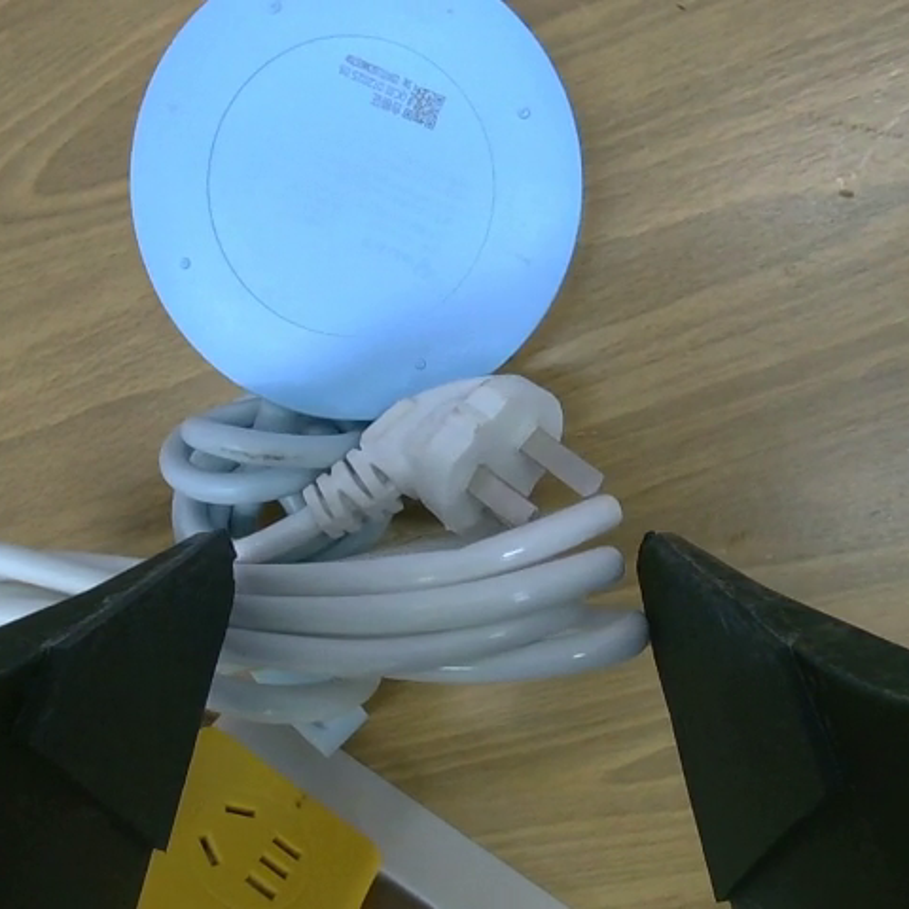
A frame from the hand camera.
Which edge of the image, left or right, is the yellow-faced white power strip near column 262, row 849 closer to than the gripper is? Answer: Left
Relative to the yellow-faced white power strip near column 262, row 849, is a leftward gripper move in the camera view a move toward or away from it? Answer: Toward
